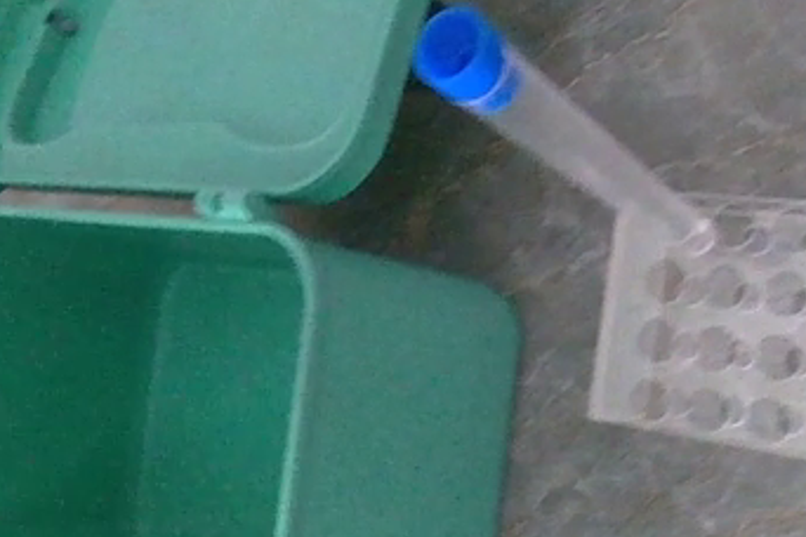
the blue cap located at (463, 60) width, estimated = 2.1cm
